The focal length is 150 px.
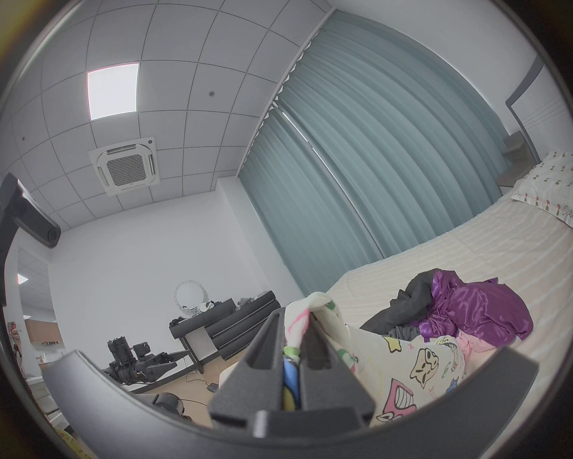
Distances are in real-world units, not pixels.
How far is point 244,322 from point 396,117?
3011 millimetres

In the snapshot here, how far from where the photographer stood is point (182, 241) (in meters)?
2.427

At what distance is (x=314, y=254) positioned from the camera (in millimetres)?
2193

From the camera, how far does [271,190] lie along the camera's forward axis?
2.499 metres

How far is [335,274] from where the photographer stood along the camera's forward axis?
200.2 cm

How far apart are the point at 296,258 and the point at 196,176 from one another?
7.718 ft

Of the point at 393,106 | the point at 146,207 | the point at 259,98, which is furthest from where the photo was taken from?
the point at 146,207

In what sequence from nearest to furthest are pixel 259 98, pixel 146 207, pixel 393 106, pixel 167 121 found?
1. pixel 393 106
2. pixel 167 121
3. pixel 259 98
4. pixel 146 207

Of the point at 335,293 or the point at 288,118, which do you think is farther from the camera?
the point at 288,118

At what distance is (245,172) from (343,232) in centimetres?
225.7

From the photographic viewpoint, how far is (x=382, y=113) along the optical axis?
3.464ft

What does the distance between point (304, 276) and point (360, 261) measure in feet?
3.512

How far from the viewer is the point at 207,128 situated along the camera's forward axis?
1806 millimetres

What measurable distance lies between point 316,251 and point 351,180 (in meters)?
1.077

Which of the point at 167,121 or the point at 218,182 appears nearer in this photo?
the point at 167,121

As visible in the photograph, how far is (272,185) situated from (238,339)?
2376mm

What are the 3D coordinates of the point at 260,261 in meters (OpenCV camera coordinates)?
(-0.442, 0.533, 2.590)

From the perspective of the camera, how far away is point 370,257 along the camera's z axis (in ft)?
5.120

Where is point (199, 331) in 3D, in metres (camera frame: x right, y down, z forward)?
(-1.317, 1.536, 1.893)

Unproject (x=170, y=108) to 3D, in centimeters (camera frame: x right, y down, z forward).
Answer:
(-136.2, -142.5, 124.8)

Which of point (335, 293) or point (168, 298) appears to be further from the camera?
point (168, 298)

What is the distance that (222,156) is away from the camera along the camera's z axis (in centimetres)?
248.2

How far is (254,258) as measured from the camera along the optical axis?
2615mm
